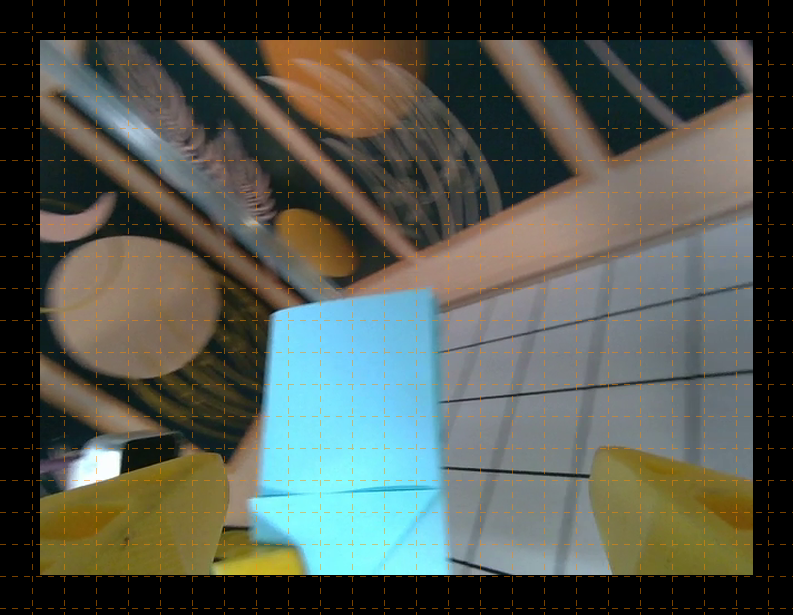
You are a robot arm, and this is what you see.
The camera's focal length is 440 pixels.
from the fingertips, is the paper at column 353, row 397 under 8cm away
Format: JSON {"estimate": false}
